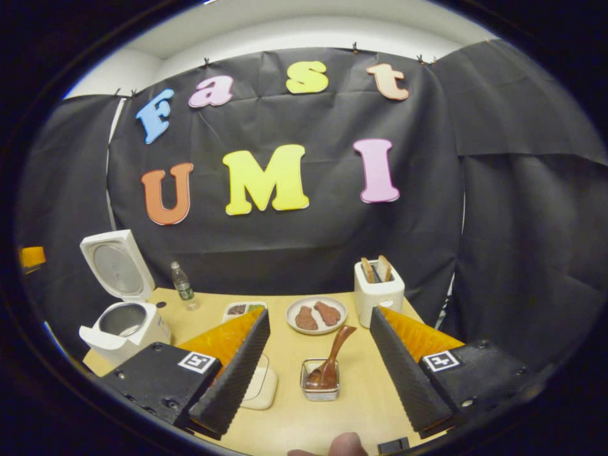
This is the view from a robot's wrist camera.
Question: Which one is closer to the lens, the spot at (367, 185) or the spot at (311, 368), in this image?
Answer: spot at (311, 368)

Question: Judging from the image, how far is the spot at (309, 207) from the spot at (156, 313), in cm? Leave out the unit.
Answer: 71.5

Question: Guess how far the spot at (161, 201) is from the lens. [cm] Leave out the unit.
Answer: 78.7

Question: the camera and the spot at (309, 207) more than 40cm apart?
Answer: Yes.

